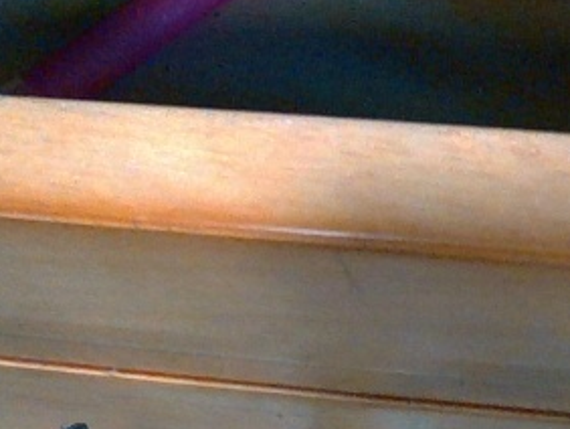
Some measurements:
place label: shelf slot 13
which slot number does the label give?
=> slot 13
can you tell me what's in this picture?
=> it's a blurry close-up of a light wooden edge with long grooves across it, with a dark area behind it and a purple bar-like thing at the top left.
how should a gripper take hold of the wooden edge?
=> line the jaws up across the rounded edge and close them gently so the wood doesn't get scratched.
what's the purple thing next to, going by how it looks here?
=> the top edge of the wood
Now find how far pixel x=368, y=391 is from the point located at x=342, y=195. Give it in m.
=> roughly 0.037 m
Which of these is closer to the viewer: pixel x=354, y=427 or the point located at x=342, y=195?
=> the point located at x=342, y=195
